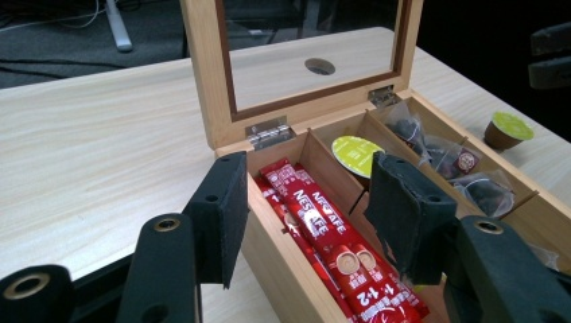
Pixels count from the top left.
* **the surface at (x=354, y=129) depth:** 0.282 m.
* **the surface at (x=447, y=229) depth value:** 0.075 m.
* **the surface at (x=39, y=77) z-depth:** 1.253 m.
